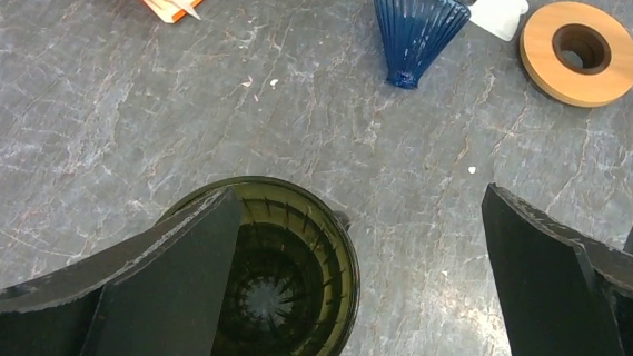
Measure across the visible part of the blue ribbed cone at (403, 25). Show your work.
Actual size ≈ 7.5 cm
Edge pixels: (374, 2), (438, 53)
Apparent size = √((438 - 374)² + (53 - 2)²) = 82 px
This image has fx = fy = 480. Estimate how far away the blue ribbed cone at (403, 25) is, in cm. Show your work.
Depth = focal length × actual size / apparent size = 480 × 7.5 / 82 = 43.9 cm
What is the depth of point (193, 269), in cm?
11.1
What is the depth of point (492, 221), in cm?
14.1
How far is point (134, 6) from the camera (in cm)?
47.9
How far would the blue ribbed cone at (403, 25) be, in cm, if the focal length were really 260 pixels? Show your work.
Depth = focal length × actual size / apparent size = 260 × 7.5 / 82 = 23.8 cm
